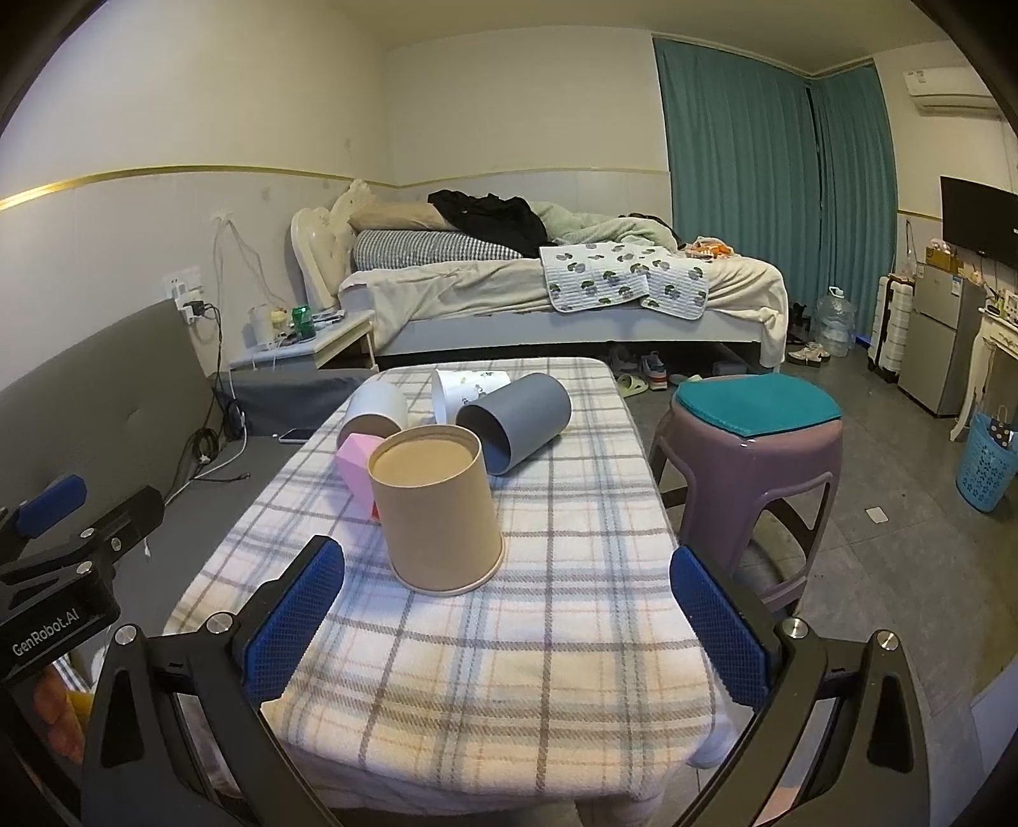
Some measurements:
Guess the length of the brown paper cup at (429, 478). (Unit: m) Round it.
0.12 meters
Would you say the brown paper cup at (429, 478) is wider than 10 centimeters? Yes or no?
No
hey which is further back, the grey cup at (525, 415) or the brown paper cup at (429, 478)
The grey cup
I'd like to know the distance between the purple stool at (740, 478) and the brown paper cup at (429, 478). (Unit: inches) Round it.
17 inches
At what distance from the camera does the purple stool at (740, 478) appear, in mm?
472 millimeters
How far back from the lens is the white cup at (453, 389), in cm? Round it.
42 centimeters
